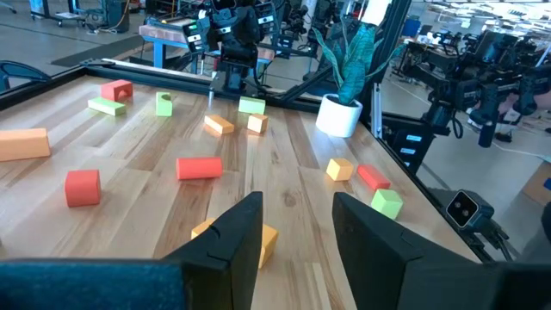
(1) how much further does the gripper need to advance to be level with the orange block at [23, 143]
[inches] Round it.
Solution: 10 in.
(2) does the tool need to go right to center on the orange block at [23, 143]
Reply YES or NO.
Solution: NO.
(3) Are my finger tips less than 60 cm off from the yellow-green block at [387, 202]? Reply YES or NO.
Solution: YES.
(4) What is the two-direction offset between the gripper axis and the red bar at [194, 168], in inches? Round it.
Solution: Left 5 in; down 4 in.
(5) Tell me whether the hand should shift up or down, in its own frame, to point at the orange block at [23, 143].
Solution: Down.
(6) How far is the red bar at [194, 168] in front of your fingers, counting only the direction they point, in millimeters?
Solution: 264 mm.
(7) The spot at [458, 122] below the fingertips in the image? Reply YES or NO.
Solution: NO.
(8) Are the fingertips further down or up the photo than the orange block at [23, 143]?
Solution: Down.
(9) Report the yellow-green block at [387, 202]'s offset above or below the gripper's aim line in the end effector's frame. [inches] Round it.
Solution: Down 6 in.
